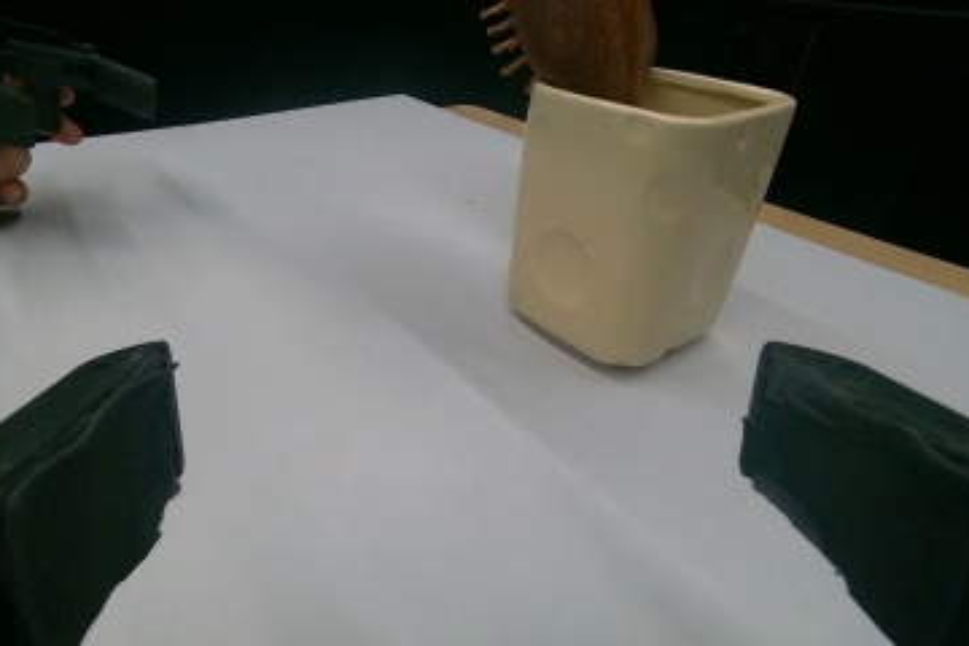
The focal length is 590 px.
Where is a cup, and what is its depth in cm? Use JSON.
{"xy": [633, 213], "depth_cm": 21.3}
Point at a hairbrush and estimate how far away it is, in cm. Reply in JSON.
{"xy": [588, 47], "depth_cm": 23.3}
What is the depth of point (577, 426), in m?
0.23
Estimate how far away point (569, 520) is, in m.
0.19
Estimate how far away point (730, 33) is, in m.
1.39
